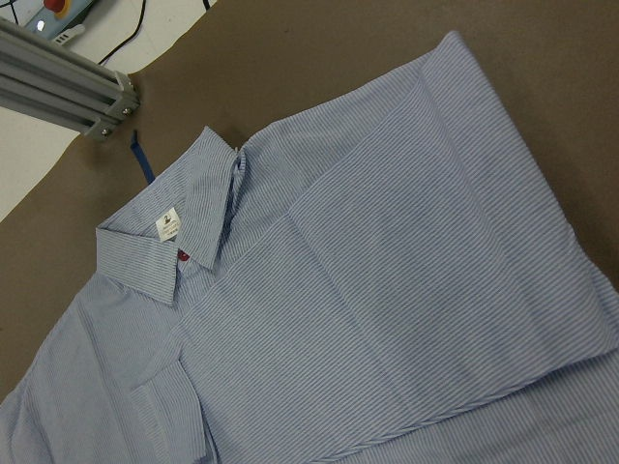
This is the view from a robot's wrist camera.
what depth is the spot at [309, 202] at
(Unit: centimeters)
34.9 cm
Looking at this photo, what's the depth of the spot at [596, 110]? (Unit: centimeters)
27.1 cm
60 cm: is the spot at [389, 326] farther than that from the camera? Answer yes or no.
no
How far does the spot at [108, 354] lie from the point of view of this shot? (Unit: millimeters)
436 mm
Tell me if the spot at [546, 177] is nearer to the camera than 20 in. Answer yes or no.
yes
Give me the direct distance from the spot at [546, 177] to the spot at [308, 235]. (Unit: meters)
0.168 m
